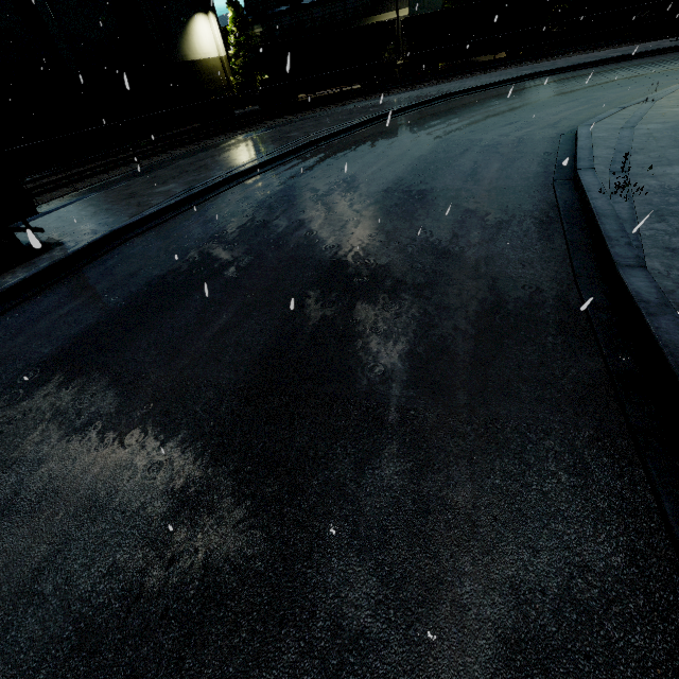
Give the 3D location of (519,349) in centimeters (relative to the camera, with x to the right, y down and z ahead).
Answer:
(214, 12, 405)

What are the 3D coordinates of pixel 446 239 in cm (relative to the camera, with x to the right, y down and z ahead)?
(205, -193, 652)

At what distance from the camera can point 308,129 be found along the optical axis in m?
18.0

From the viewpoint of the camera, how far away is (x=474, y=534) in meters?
2.64

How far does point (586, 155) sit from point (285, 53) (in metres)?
27.7

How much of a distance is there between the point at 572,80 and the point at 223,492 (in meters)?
26.0

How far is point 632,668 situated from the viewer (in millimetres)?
1984

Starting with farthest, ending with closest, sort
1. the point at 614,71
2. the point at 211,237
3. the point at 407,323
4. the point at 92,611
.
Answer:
the point at 614,71, the point at 211,237, the point at 407,323, the point at 92,611

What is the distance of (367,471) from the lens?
3.17 meters

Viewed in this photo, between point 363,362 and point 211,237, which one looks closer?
point 363,362

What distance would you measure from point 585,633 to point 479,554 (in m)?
0.69

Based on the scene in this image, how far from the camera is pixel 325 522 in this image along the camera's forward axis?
9.46 feet

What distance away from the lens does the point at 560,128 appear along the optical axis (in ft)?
36.9

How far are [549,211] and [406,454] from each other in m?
6.13

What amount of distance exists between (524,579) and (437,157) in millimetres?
11579

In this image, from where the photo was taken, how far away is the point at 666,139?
8023 mm

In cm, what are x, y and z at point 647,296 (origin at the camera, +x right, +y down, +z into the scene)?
(361, -50, 397)

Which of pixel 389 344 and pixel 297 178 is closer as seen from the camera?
pixel 389 344

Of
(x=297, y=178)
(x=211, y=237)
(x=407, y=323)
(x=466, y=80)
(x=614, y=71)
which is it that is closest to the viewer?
(x=407, y=323)

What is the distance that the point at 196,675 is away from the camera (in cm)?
227

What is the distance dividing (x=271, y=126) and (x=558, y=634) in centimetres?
2704

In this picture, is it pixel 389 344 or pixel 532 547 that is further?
pixel 389 344

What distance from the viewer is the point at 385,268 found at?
19.8ft
